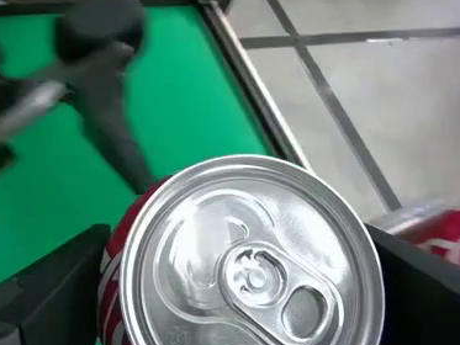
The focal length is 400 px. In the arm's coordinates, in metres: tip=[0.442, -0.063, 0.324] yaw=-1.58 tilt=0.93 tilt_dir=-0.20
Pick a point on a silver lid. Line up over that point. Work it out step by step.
Silver lid: at (250, 290)
Going straight down, the gripper lands at: (240, 245)
Gap right in the image ≈ -0.008 m (as if seen from straight overhead; perspective puts the point's pixel right of the landing spot)
Gap up in the image ≈ -0.020 m
Image right, in the arm's axes = (cos(yaw), sin(yaw)) = (cos(-1.58), sin(-1.58)) = (-0.009, -1.000)
Image up, in the arm's axes = (-sin(yaw), cos(yaw)) = (1.000, -0.009)
Move = gap right × image right + gap up × image up = -0.008 × (-0.009, -1.000) + (-0.020) × (1.000, -0.009) = (-0.020, 0.008) m
New position = tip + move = (0.442, -0.063) + (-0.020, 0.008) = (0.422, -0.055) m
Distance to move = √((-0.020)² + 0.008²) = 0.022 m
Lined up already (within 0.02 m)? 0.022 ≥ 0.02, so no
